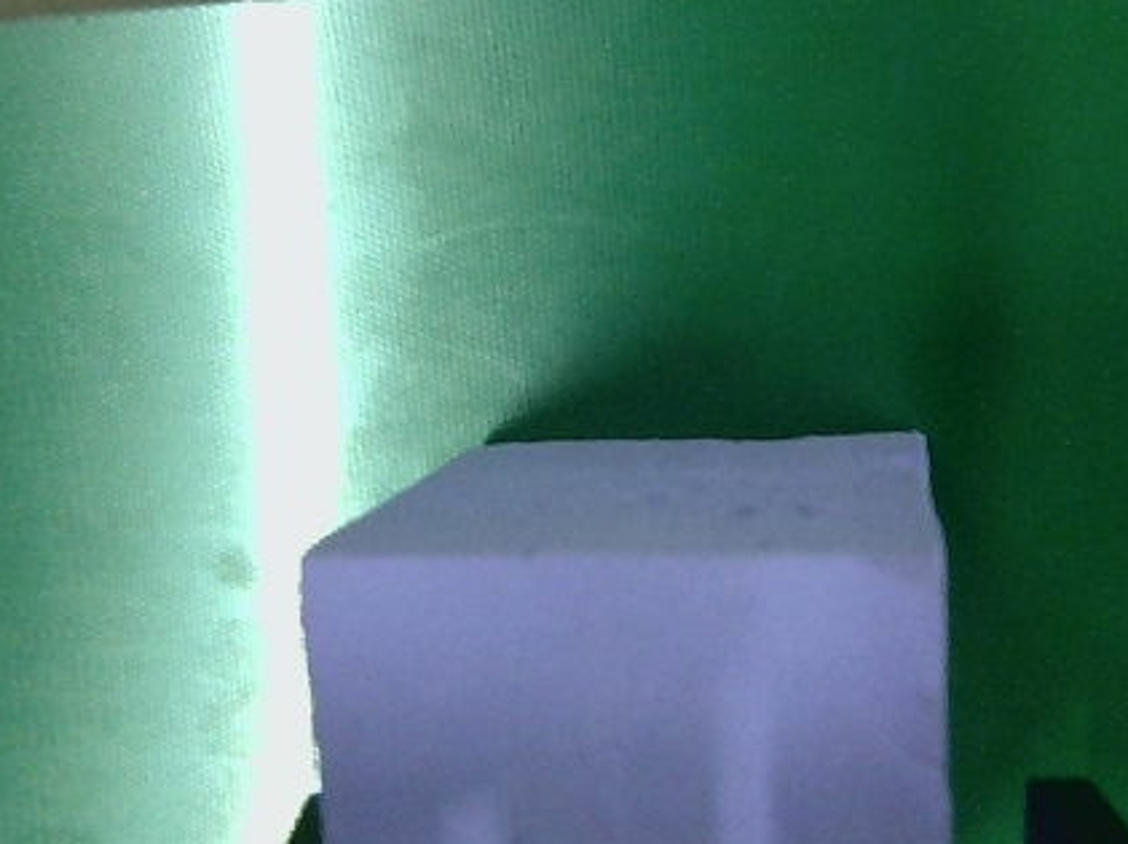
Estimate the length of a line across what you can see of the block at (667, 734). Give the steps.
Real size: about 5.9 cm
Opposite edges: (317, 742), (946, 728)
Size in pixels = sqrt((946 - 317)^2 + (742 - 728)^2) = 629 px
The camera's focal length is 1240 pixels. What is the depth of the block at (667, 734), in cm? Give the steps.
Depth = focal length * real size / size in pixels = 1240 * 5.9 / 629 = 11.6 cm
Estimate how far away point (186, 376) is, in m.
0.174
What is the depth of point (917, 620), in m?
0.109
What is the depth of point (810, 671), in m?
0.111
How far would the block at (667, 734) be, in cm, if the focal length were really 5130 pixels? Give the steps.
Depth = focal length * real size / size in pixels = 5130 * 5.9 / 629 = 48.1 cm
